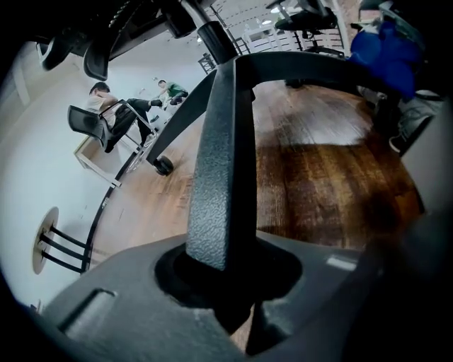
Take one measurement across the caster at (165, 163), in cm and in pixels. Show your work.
Physical span ≈ 6.4 cm
Endpoints: (157, 172), (170, 159)
Apparent span = √((170 − 157)² + (172 − 159)²) = 18 px
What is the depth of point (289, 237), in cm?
10.9
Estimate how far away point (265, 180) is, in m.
0.17
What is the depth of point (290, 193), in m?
0.14
